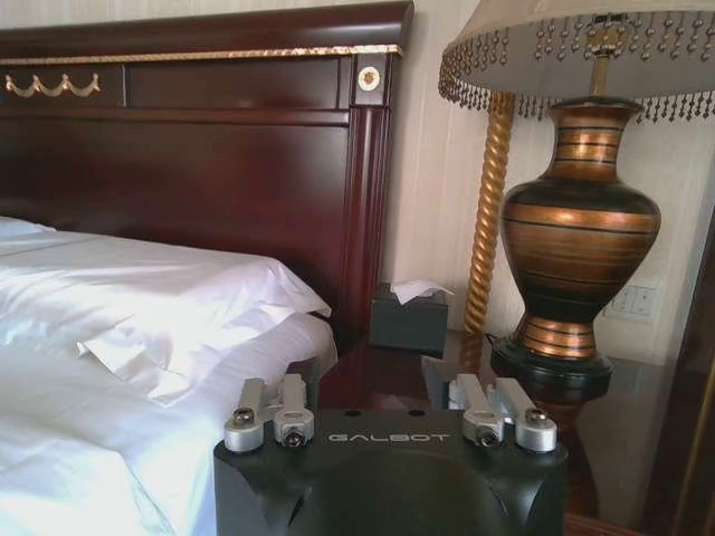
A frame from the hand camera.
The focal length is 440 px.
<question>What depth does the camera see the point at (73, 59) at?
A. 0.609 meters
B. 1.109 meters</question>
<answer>B</answer>
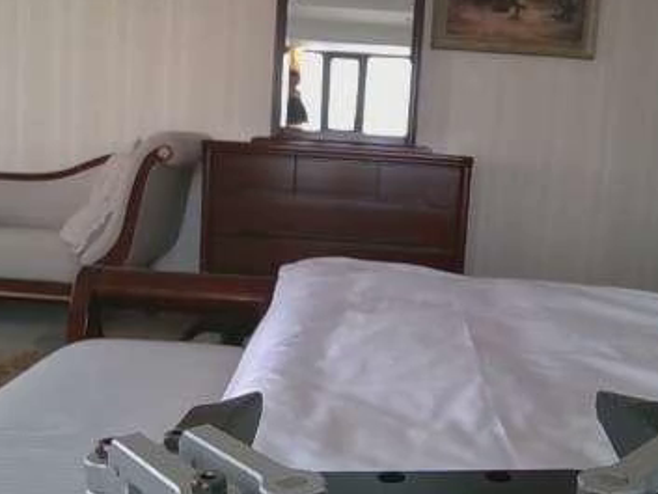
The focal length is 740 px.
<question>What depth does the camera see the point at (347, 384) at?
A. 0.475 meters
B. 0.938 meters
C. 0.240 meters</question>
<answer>B</answer>
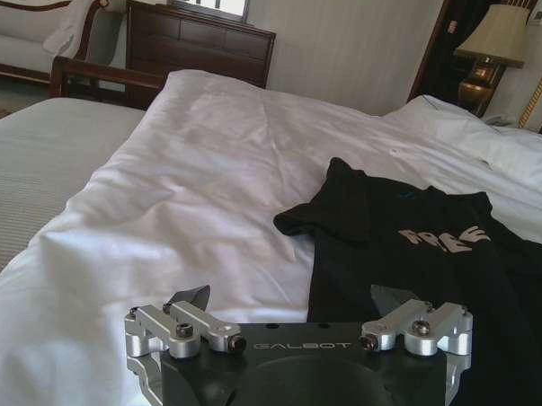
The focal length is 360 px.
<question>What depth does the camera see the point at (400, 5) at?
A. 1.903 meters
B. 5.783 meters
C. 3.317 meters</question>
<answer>C</answer>
